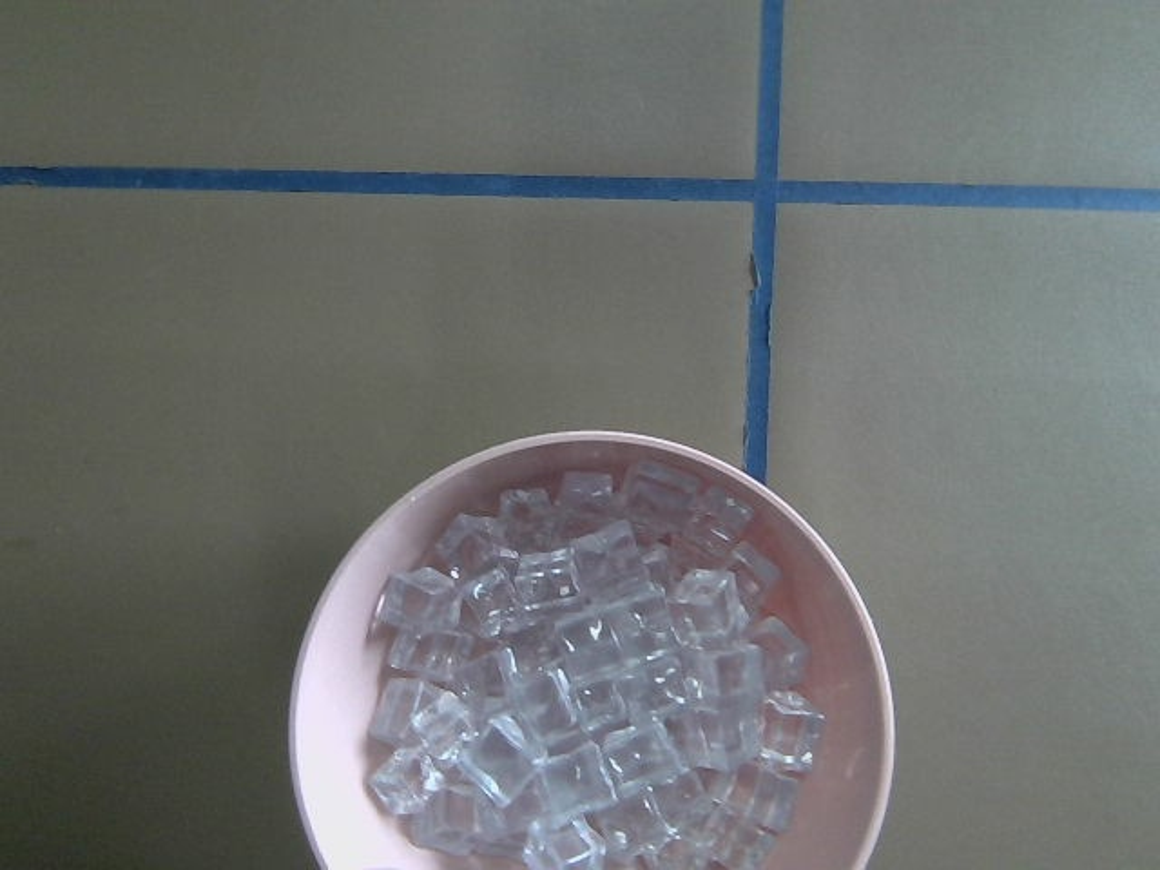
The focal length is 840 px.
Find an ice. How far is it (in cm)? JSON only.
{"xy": [421, 599], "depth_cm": 32.6}
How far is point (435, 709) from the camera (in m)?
0.329
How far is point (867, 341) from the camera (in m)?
0.379
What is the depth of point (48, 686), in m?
0.388
